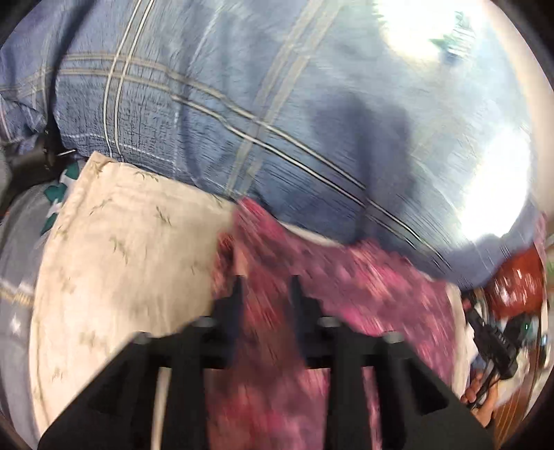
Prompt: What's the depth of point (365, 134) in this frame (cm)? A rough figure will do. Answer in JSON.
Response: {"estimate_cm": 18}

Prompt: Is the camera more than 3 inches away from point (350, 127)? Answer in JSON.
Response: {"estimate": true}

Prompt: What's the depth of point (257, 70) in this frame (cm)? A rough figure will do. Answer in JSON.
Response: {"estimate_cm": 13}

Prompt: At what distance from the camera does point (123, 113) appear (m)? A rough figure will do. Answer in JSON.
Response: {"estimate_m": 0.14}

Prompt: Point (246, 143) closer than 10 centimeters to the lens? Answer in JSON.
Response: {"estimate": false}

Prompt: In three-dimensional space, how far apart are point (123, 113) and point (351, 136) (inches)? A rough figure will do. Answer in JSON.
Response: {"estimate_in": 8}

